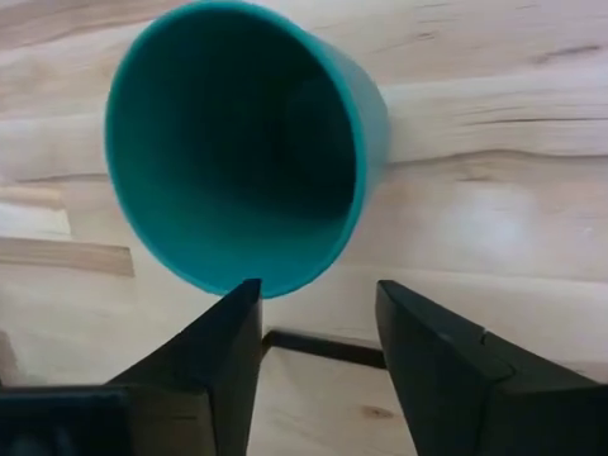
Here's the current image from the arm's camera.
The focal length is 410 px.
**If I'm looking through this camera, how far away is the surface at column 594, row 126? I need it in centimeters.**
It's roughly 16.1 centimeters from the lens.

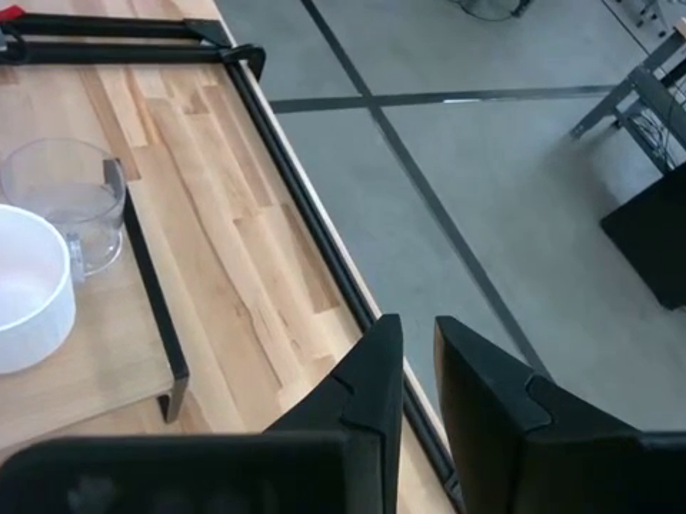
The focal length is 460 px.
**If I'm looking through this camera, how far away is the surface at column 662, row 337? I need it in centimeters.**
It's roughly 217.0 centimeters from the lens.

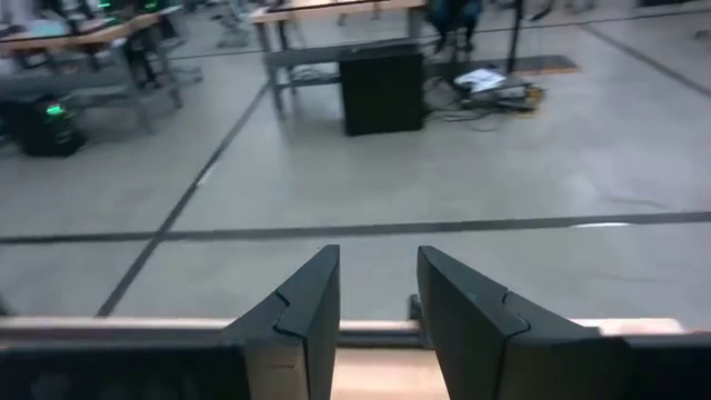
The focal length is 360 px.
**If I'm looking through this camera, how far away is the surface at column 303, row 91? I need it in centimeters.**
It's roughly 350.1 centimeters from the lens.

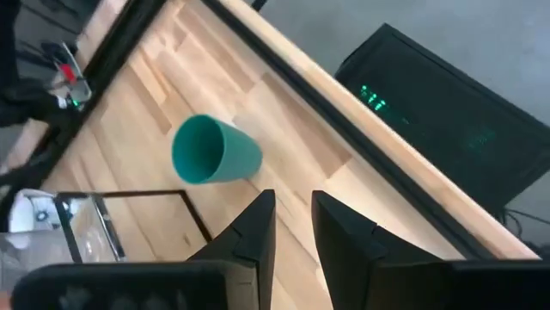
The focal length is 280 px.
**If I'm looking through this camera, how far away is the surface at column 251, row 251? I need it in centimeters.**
It's roughly 6.2 centimeters from the lens.

